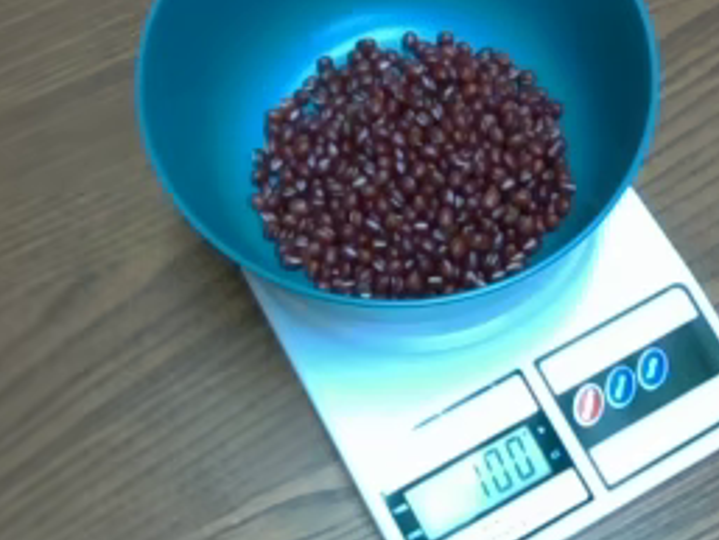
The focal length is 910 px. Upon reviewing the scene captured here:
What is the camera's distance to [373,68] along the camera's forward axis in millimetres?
361

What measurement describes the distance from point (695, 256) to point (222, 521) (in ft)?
0.722

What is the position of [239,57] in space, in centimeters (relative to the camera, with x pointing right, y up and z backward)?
(-4.4, 7.8, -35.2)

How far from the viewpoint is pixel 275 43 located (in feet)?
1.190

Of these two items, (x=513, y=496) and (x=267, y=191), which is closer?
(x=513, y=496)

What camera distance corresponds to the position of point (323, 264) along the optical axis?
0.332 metres

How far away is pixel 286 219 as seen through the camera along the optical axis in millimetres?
341

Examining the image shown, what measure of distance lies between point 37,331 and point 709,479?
276mm

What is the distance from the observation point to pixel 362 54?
368 millimetres

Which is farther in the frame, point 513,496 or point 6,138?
point 6,138

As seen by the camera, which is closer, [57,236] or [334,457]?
[334,457]

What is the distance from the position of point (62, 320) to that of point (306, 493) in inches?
4.93

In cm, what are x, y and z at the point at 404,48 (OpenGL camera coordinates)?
(1.9, 8.7, -36.9)

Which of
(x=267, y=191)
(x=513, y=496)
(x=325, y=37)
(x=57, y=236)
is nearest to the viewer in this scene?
(x=513, y=496)

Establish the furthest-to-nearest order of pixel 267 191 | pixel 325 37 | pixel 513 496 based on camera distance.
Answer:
pixel 325 37 → pixel 267 191 → pixel 513 496

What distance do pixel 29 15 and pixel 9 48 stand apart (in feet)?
0.063

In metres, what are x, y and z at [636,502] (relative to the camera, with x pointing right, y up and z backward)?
(0.107, -0.089, -0.336)

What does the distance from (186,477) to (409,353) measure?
100 millimetres

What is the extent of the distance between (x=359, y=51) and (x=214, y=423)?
15.8 centimetres

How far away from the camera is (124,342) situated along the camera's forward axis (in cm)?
37.9

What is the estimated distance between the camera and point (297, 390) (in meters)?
0.365

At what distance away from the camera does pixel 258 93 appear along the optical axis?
1.187ft

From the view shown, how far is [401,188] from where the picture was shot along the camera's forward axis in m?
0.335
